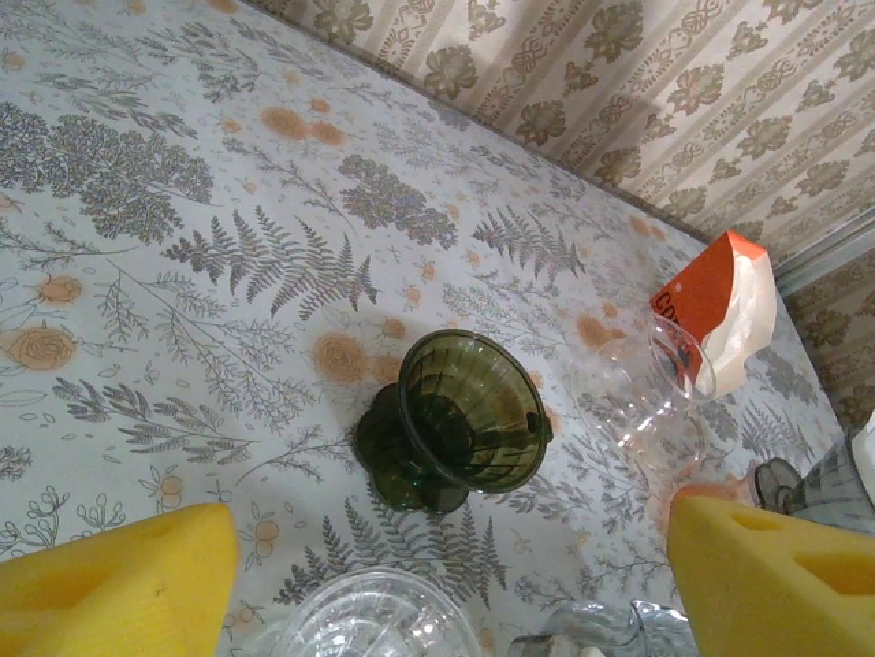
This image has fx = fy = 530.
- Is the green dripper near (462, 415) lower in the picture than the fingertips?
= no
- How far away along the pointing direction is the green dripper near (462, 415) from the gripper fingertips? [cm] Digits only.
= 24.5
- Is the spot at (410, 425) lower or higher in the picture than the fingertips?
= higher
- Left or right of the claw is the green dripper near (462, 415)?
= right
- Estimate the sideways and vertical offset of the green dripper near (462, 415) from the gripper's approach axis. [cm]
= right: 1.2, down: 14.8
